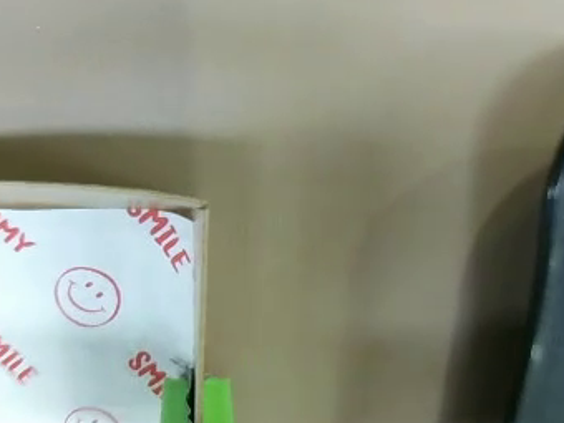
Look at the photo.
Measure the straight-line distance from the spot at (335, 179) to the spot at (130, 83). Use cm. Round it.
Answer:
5
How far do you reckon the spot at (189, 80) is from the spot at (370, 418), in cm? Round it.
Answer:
11
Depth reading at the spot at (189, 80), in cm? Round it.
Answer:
14
